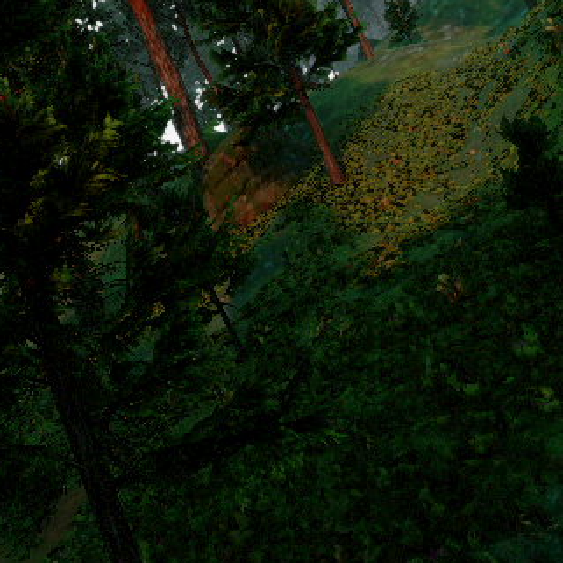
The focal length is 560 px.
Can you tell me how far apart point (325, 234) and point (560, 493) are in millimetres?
16763

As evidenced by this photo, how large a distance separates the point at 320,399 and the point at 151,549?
4.60 meters

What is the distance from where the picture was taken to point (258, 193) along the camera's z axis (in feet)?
115

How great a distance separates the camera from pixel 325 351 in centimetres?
1511

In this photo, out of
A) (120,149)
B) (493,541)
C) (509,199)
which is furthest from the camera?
(509,199)

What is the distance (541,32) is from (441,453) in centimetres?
1939

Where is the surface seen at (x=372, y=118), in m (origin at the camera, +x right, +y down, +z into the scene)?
(5.73, -10.43, 34.57)

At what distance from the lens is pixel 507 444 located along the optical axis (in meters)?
9.26

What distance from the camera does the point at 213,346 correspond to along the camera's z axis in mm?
23710

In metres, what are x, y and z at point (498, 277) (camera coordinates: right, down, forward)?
(4.77, -0.21, 13.00)

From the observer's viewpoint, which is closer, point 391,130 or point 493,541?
point 493,541

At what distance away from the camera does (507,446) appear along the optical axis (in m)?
9.35

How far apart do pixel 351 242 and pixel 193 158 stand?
13.4 meters

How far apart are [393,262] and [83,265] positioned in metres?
11.8

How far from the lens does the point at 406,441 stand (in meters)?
10.4

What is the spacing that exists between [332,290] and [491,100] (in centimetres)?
1248

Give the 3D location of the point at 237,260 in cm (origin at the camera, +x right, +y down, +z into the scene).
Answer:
(-151, -84, 1907)

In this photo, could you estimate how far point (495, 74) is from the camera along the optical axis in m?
26.2

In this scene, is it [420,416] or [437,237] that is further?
[437,237]

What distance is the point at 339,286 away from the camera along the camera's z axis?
60.0 ft

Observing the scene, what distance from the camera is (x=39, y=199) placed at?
5.66 meters

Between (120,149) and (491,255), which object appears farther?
(491,255)

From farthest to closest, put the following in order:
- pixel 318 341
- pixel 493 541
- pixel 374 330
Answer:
pixel 318 341 > pixel 374 330 > pixel 493 541
